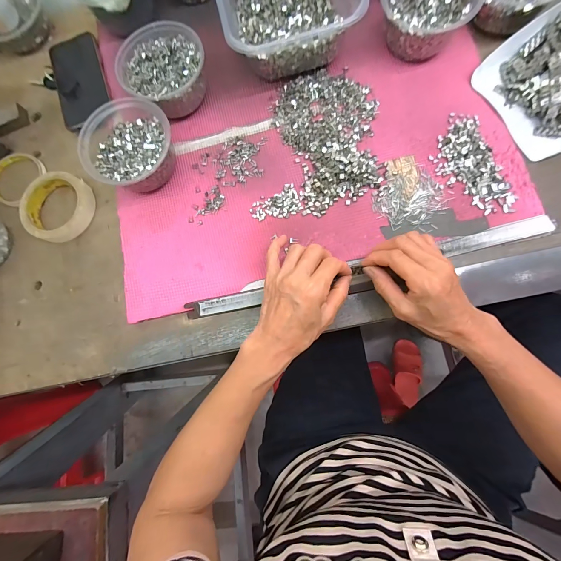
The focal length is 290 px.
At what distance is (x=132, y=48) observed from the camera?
0.394m

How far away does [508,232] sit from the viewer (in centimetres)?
35.0

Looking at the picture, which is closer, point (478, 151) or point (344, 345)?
point (478, 151)

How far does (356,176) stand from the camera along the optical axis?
1.219ft

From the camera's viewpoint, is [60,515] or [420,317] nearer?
[420,317]

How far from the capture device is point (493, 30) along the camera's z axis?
39.8 cm

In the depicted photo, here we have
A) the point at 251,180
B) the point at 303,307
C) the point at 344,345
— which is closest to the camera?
the point at 303,307

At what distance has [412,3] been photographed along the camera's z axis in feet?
1.282

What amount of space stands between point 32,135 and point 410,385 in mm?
1107

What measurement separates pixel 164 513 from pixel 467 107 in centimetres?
58.0

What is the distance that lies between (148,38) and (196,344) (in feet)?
1.369

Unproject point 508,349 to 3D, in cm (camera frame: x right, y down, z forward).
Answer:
(22.7, 6.9, 29.2)

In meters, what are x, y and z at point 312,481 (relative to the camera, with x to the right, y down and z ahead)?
(0.042, 0.263, 0.384)

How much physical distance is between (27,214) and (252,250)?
1.084 feet

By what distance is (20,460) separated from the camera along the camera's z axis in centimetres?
55.2

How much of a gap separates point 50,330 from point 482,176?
0.590 metres

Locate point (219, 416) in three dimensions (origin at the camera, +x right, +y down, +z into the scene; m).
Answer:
(-0.063, 0.139, 0.301)

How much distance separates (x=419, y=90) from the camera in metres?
0.395

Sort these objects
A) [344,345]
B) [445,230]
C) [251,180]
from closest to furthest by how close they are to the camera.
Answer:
[445,230]
[251,180]
[344,345]

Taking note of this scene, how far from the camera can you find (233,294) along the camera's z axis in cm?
36.2

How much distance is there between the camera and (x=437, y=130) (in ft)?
1.250

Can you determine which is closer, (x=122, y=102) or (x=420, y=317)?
(x=420, y=317)

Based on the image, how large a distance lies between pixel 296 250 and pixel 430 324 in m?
0.156
